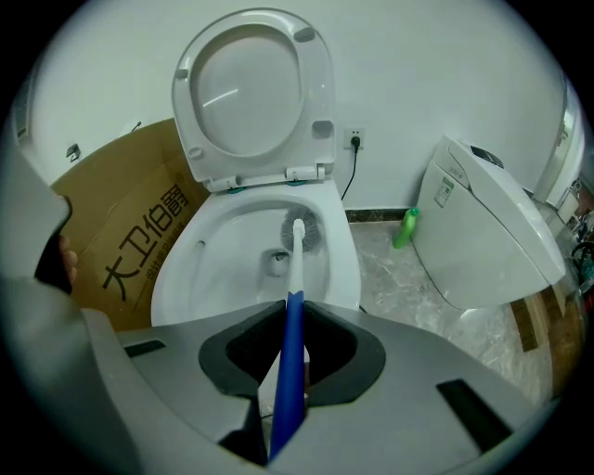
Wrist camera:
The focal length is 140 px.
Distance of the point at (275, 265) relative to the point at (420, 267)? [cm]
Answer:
About 66.1 cm.
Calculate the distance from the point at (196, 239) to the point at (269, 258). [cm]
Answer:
About 24.0 cm.
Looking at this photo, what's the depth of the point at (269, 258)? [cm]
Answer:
About 46.0 cm.
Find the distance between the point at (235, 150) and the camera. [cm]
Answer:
About 27.1 cm.
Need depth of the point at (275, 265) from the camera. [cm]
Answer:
About 48.3 cm.
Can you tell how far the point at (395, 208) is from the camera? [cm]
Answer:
About 67.5 cm.
